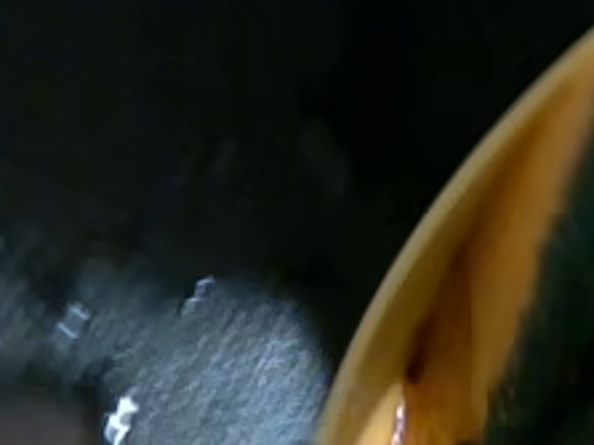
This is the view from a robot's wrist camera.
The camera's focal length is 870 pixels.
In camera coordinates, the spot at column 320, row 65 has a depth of 4.0in.
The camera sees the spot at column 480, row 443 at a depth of 3.2in.
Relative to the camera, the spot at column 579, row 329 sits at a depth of 3.2in.
